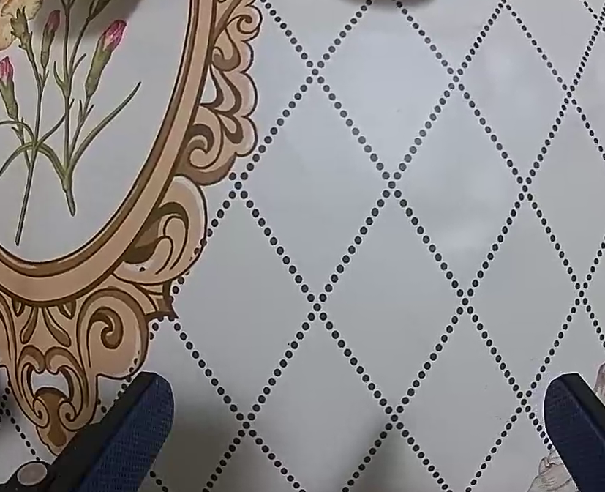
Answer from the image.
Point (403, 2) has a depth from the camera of 0.197 m.
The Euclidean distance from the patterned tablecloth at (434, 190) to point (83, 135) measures 0.166 m.
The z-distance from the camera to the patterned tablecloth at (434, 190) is 0.195 m.
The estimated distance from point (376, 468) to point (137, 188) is 0.167 m.
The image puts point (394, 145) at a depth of 0.195 m.
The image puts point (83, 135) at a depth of 0.192 m.
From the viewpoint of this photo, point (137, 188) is 0.192 m away.
